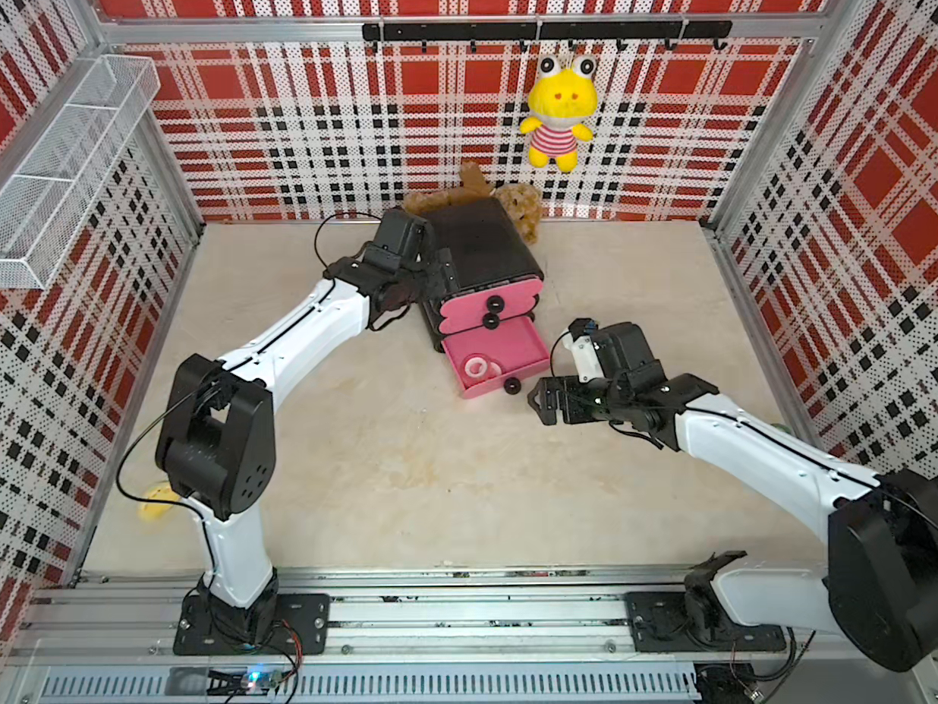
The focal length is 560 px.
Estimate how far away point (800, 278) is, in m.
1.023
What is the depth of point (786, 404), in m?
0.987
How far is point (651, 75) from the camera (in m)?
1.010
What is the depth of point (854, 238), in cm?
88.8
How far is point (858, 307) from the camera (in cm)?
87.7
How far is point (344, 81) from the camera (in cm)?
102.2
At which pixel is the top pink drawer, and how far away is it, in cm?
(523, 288), 90.6 cm
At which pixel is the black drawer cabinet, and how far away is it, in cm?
(486, 250), 97.1 cm
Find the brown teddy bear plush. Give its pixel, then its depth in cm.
(526, 206), 115.8 cm
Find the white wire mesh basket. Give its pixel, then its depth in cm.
(20, 241), 69.7 cm
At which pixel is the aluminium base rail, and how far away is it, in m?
(390, 637), 0.742 m
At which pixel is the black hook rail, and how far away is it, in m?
(473, 31), 0.903 m
